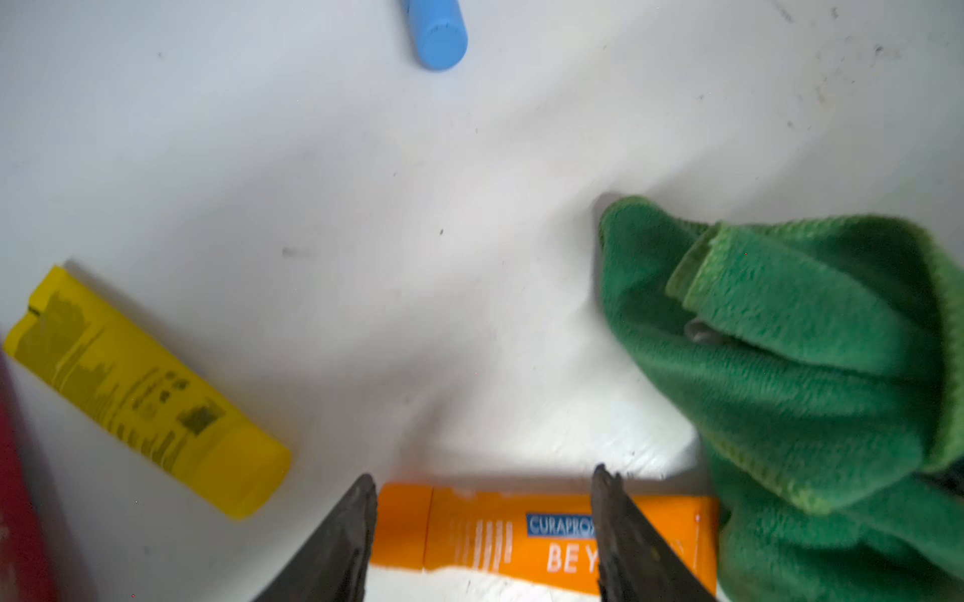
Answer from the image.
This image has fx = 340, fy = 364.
Is the green cloth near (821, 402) located at the right of the gripper, in this picture? Answer yes or no.

Yes

How much should the claw move across and up or down to aim at the orange Curaprox toothpaste tube near (527, 538)? (Unit: millimetres) A rough figure will do.

Right: 20 mm, down: 64 mm

Ignoring left-right and up-down, how far ahead of the fingers along the gripper's pointing direction is the yellow tube near (92, 333)? (Unit: millimetres) A rough figure will do.

68 mm

is the yellow tube near (92, 333) more right than the gripper fingers
Answer yes or no.

No

would 10 mm of forward travel leave the gripper short of the orange Curaprox toothpaste tube near (527, 538)
Answer yes or no.

Yes

Distance the end effector must still advance to draw level with the green cloth? (Unit: millimetres) A rough figure will do.

17 mm

